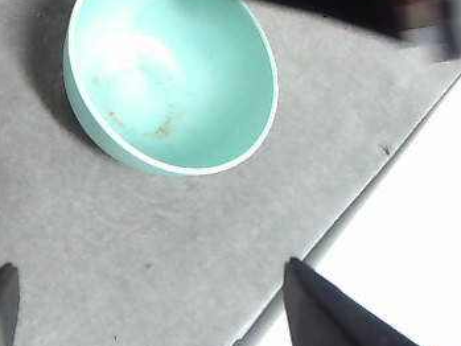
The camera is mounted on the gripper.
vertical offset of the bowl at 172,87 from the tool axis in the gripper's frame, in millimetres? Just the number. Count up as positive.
-31

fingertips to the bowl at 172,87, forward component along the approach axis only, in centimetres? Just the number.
24.9

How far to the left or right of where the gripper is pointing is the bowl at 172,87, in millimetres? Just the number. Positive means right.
10

